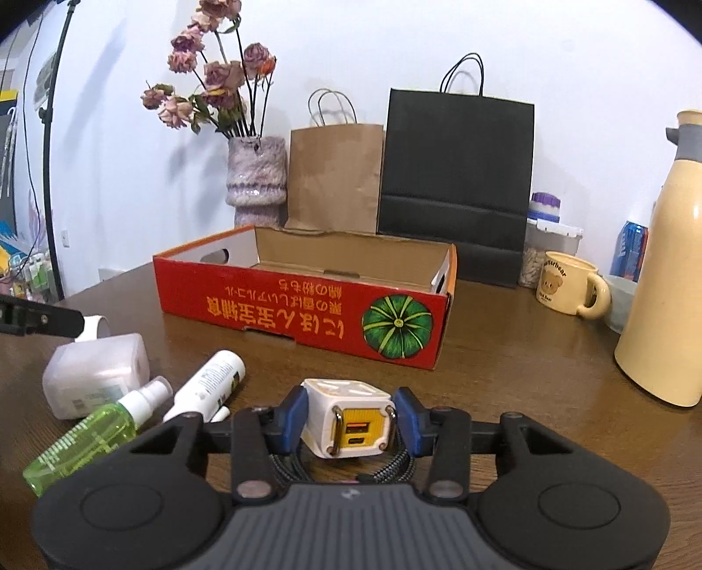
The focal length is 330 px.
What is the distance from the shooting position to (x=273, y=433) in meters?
0.091

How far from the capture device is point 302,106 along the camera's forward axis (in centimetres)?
61.1

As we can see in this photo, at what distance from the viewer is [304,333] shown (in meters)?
0.300

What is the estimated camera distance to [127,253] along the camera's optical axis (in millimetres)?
965

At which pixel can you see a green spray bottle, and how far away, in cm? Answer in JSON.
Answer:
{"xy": [92, 434], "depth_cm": 13.9}

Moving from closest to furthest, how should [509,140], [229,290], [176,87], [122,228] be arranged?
1. [229,290]
2. [509,140]
3. [176,87]
4. [122,228]

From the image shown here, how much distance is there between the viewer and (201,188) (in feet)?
2.535

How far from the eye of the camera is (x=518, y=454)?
6.7 centimetres

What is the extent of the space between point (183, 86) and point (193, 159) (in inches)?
9.54

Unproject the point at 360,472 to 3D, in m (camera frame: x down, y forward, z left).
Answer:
(0.089, 0.172, -0.005)

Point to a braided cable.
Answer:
(395, 465)

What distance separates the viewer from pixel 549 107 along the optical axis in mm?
454

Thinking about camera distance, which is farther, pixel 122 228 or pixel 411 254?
pixel 122 228

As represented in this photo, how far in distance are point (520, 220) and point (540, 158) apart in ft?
0.606

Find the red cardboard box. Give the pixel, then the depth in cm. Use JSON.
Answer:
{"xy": [303, 316], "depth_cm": 29.2}

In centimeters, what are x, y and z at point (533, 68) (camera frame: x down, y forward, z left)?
(-49.3, 42.8, -36.0)

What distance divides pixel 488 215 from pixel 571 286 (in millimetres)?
178

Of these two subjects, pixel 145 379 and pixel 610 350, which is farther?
pixel 610 350

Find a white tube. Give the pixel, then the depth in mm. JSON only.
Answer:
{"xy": [211, 382], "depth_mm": 203}

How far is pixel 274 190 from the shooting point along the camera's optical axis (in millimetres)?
618

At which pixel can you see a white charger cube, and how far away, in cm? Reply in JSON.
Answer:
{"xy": [349, 417], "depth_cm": 13.2}

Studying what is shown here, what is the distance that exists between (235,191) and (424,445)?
642mm
